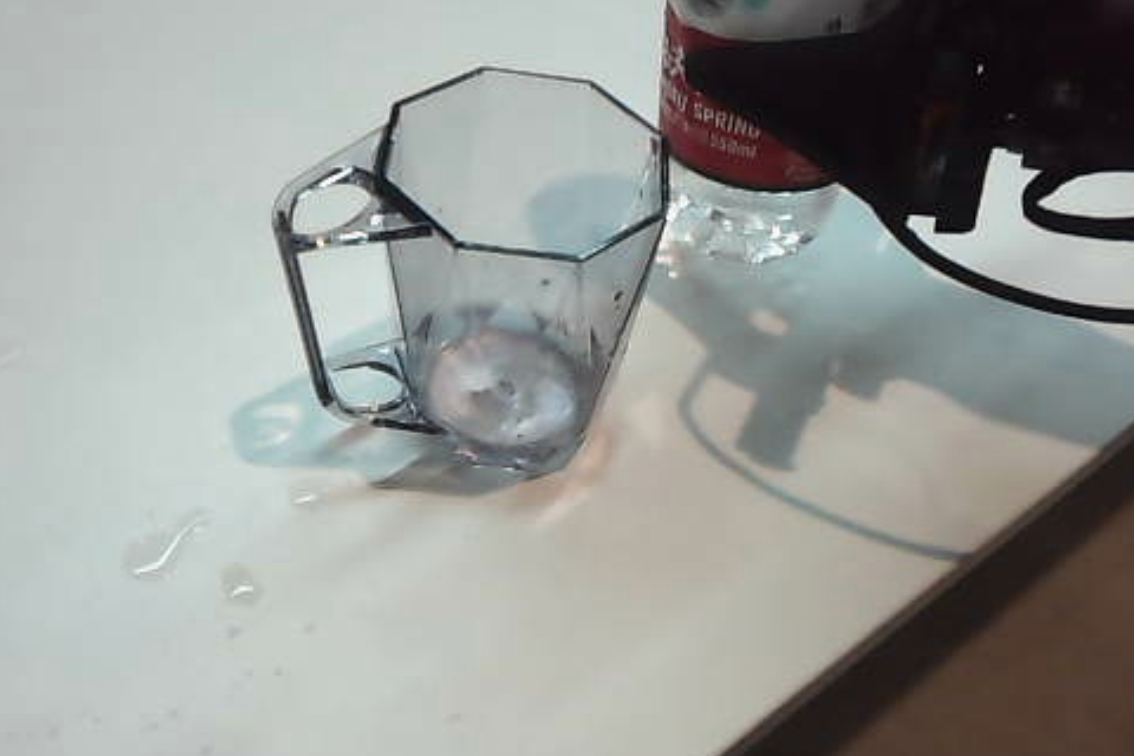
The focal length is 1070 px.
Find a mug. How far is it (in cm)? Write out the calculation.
Pixel: (511, 187)
Opposite edges: (400, 429), (515, 71)
Span in the image = √((515 − 400)² + (429 − 71)²) = 376 px
Real span ≈ 11.3 cm
Distance = focal length × real span ÷ span in the image = 1070 × 11.3 ÷ 376 = 32.2 cm
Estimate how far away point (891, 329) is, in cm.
41.0
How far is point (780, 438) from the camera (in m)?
0.37
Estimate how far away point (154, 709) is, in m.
0.29
